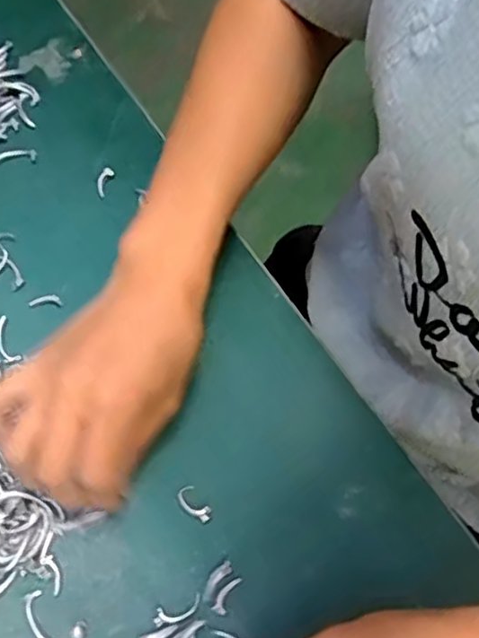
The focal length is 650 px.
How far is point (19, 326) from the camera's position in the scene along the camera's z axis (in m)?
0.383

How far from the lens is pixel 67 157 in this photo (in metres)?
0.442

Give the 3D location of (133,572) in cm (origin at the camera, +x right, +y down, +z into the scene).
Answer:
(-5.4, 12.9, 32.0)

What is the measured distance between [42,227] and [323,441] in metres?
0.220

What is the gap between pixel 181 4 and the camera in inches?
66.23

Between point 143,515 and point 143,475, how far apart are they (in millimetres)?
21

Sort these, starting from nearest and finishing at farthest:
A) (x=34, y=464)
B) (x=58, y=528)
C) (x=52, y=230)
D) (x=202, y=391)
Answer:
(x=34, y=464), (x=58, y=528), (x=202, y=391), (x=52, y=230)

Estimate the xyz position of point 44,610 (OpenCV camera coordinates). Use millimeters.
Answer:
(-97, 145, 312)

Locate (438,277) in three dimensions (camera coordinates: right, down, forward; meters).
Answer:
(0.086, -0.017, 0.282)

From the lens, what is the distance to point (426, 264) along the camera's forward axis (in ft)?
0.940

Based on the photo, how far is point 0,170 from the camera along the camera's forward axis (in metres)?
0.438

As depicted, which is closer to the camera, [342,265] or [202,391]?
[202,391]

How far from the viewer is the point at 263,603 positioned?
0.310 meters

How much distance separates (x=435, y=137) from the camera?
248 mm

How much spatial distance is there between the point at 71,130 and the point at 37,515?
259 millimetres

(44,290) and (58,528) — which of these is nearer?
(58,528)

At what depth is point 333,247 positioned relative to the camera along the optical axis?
0.500 m

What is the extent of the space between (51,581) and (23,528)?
3.0cm

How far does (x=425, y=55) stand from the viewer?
0.253 meters

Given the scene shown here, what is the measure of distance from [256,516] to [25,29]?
1.268 feet

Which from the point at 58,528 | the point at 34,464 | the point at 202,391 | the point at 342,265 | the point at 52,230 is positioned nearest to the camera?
the point at 34,464

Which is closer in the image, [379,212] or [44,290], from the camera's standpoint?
[379,212]
